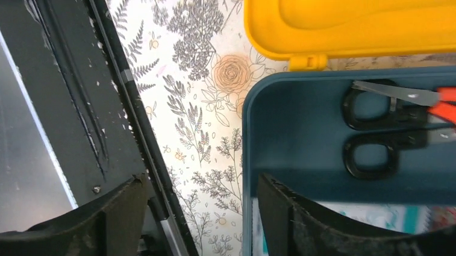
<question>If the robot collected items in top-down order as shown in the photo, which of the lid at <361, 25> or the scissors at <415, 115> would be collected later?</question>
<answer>the scissors</answer>
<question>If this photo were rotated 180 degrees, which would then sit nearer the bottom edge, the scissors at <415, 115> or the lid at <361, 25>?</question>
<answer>the lid</answer>
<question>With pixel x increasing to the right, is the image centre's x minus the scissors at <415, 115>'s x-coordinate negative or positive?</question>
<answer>negative</answer>
